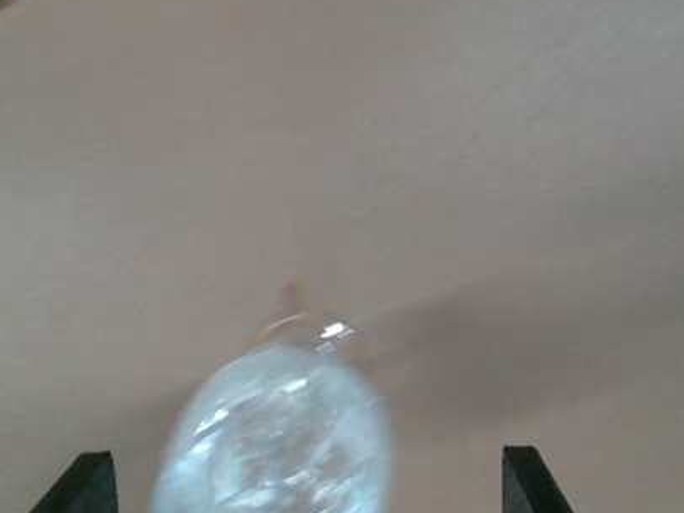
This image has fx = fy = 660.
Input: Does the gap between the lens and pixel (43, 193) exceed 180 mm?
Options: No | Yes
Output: Yes
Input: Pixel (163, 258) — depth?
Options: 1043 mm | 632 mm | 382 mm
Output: 382 mm
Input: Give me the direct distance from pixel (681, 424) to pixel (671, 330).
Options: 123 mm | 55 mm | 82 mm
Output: 55 mm
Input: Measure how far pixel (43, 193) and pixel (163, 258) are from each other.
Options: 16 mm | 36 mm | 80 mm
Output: 80 mm
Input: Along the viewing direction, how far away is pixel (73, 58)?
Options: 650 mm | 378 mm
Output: 378 mm
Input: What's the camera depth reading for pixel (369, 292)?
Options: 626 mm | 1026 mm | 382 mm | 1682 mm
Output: 382 mm
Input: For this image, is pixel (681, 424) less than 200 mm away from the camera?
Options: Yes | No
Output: No
